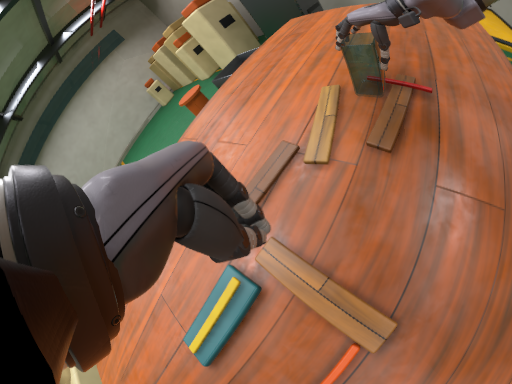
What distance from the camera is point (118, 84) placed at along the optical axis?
15.498 feet

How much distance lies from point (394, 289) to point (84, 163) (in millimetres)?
7469

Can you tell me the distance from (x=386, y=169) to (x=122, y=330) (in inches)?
33.33

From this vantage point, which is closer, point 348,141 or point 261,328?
point 261,328

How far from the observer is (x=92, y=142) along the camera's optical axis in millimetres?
4708

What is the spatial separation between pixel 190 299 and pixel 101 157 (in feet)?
23.216

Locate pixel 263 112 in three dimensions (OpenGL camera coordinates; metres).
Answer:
(0.021, 0.226, -0.524)

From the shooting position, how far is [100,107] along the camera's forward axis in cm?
455.6

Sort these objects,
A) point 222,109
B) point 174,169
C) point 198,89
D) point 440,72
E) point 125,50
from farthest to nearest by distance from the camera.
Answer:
1. point 125,50
2. point 198,89
3. point 222,109
4. point 440,72
5. point 174,169

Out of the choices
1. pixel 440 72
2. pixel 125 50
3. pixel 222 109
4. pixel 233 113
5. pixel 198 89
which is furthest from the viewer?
pixel 125 50

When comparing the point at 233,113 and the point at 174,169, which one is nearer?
the point at 174,169

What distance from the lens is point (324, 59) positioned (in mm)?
506

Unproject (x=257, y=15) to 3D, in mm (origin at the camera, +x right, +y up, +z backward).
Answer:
(24, 2863, -2250)

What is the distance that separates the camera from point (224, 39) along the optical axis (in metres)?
2.954

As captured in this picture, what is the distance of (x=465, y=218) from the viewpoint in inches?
6.19

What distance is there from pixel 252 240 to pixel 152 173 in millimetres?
85

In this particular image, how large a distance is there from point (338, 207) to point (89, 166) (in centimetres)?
734.7

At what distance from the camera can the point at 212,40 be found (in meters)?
3.028

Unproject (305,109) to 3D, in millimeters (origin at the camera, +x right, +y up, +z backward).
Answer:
(120, 200, -435)

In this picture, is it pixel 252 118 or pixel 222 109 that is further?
pixel 222 109

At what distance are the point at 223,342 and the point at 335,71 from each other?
0.683m

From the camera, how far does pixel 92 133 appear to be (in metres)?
4.623

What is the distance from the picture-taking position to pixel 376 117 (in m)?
0.315
